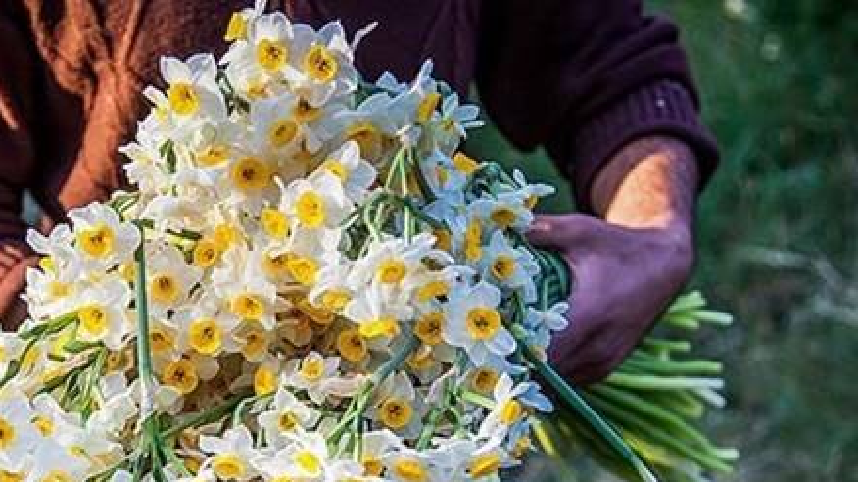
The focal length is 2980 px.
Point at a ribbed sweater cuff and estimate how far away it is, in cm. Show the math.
Location: (635, 126)
Opposite edges: (572, 155), (698, 110)
Size in the image = √((698 - 572)² + (155 - 110)²) = 134 px
Actual size ≈ 10.0 cm
Distance from the camera = focal length · actual size / size in the image = 2980 · 10.0 / 134 = 222.4 cm
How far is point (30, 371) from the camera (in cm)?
170.7
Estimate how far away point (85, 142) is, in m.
2.05
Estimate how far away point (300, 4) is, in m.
2.00
